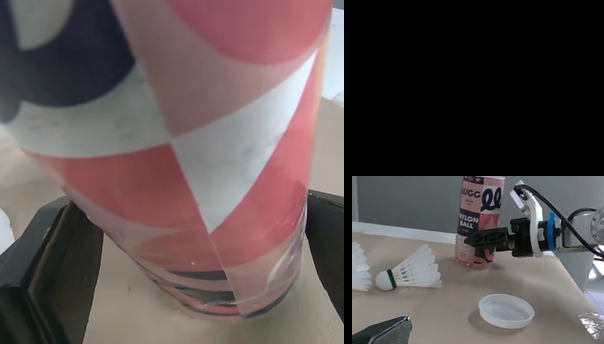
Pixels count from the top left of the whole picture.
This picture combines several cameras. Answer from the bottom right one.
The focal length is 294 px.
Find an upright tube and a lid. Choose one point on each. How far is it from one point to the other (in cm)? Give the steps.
Upright tube: at (482, 199), depth ≈ 45.4 cm
Lid: at (506, 311), depth ≈ 36.5 cm
Gap across the image ≈ 17.3 cm
Depth gap = 45.4 - 36.5 = 8.9 cm
Distance = √(gap across the image² + depth gap²) = √(17.3² + 8.9²) = 19.5 cm
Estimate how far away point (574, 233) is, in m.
0.430
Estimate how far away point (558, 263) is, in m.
0.589
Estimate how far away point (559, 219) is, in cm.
44.7
